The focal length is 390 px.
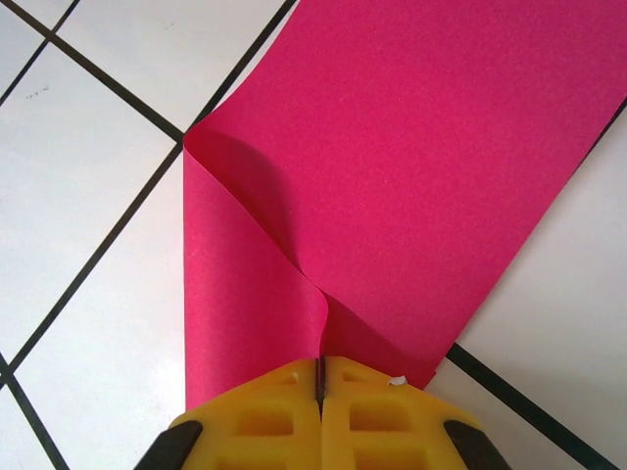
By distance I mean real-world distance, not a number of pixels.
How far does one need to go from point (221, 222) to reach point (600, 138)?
97 millimetres

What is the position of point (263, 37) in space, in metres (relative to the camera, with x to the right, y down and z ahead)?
(-0.017, -0.068, 0.129)

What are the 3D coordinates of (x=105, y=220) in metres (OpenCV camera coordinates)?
(-0.072, -0.006, 0.133)

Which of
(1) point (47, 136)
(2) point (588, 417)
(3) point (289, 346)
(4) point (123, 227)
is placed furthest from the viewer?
(1) point (47, 136)

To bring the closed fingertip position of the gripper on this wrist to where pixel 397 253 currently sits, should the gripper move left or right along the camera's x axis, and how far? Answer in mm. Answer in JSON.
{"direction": "right", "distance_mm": 19}

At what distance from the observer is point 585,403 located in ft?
0.258

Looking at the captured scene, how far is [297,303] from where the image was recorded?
102 millimetres

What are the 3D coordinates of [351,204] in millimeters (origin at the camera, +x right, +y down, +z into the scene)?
(10, -9, 103)

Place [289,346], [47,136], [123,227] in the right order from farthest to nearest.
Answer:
[47,136]
[123,227]
[289,346]

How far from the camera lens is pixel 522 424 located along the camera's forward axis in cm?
8.1

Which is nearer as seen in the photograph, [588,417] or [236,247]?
[588,417]

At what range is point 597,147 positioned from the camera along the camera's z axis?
0.291ft

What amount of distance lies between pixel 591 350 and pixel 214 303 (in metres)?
0.089

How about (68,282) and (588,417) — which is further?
(68,282)

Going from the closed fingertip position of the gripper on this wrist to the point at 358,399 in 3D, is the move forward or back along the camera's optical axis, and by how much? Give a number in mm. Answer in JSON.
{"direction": "back", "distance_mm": 23}

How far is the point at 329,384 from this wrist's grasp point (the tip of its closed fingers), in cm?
1.8

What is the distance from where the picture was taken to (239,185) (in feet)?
0.380

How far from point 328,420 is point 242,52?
0.118 m

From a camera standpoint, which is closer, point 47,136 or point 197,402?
point 197,402

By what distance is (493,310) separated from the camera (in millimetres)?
88

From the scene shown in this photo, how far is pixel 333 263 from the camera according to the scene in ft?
0.330

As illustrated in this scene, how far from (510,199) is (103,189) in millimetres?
130

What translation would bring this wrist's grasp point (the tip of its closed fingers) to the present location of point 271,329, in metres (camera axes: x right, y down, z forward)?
(-0.013, -0.011, 0.009)

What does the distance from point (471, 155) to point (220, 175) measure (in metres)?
0.071

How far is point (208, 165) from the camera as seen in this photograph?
0.393 feet

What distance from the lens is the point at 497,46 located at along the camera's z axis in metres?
0.100
